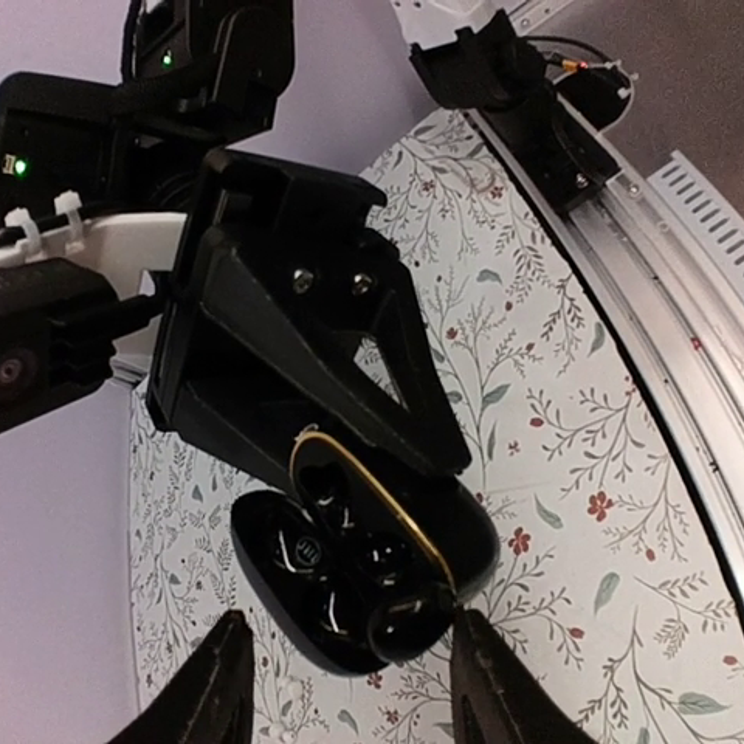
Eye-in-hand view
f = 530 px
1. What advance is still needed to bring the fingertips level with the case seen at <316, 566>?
2.3 centimeters
